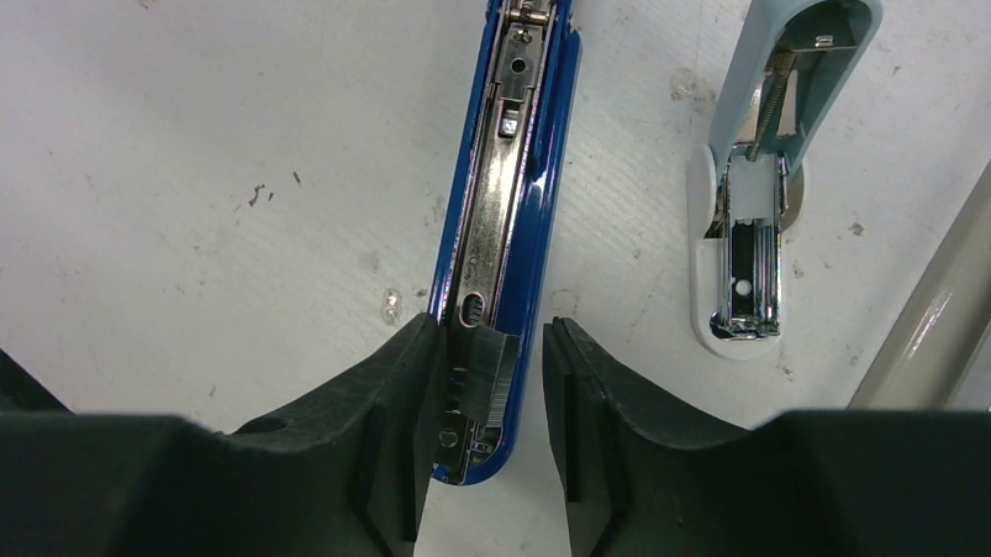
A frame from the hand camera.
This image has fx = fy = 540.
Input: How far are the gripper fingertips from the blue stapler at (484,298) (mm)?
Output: 8 millimetres.
